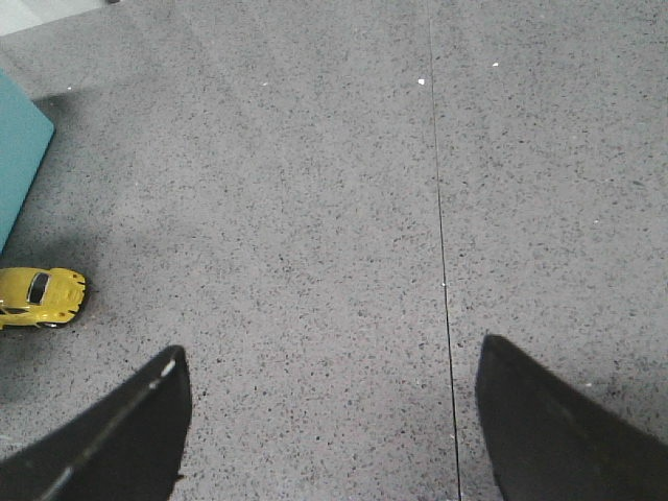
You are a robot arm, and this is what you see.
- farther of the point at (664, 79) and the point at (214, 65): point at (214, 65)
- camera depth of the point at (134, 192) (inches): 18.6
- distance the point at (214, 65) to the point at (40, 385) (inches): 13.2
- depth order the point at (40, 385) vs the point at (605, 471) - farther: point at (40, 385)
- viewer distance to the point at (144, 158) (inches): 19.4
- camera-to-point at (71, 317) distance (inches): 16.3
